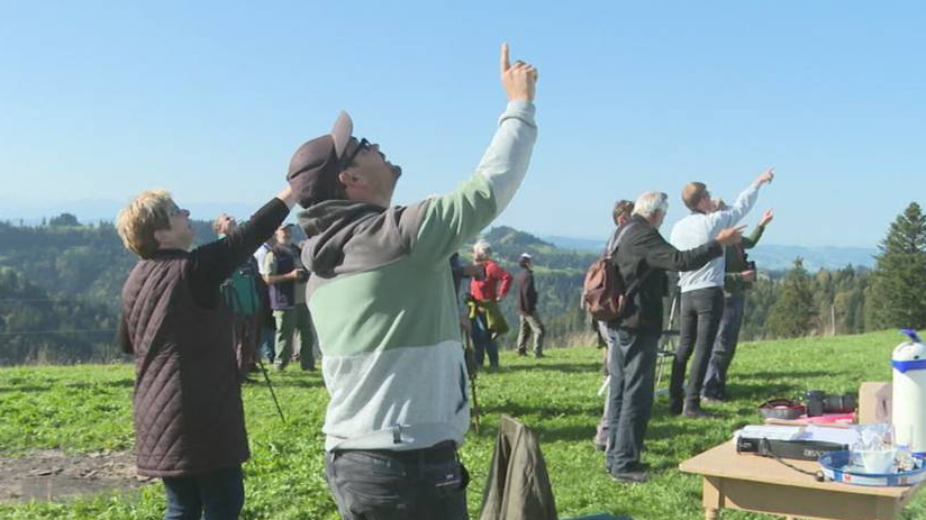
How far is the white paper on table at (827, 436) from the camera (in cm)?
373.4
